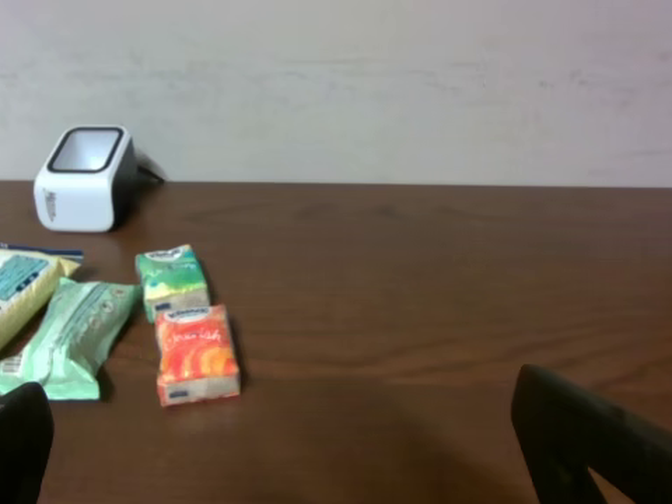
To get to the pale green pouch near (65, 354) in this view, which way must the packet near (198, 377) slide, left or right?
left
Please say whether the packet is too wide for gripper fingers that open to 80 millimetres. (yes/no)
no
